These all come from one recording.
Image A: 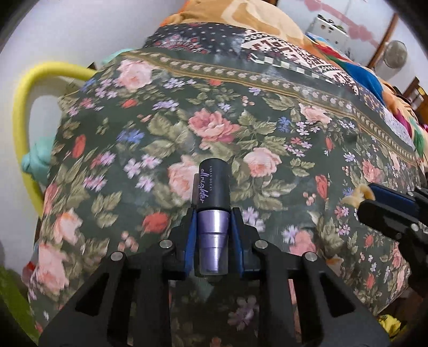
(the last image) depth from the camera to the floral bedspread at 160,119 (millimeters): 154
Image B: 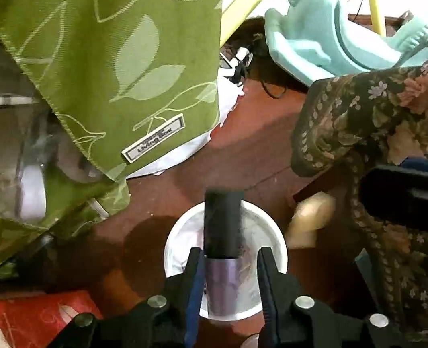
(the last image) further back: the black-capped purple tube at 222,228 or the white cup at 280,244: white cup
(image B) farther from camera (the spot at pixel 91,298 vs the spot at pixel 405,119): spot at pixel 91,298
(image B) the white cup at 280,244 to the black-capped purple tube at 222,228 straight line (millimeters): 276
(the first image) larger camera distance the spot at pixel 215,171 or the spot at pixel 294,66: spot at pixel 294,66
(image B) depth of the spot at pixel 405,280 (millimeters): 280
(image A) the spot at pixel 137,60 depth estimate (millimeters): 181
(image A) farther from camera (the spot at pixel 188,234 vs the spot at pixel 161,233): spot at pixel 161,233
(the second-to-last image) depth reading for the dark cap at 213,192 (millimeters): 117
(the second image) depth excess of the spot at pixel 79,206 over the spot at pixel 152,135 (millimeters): 213
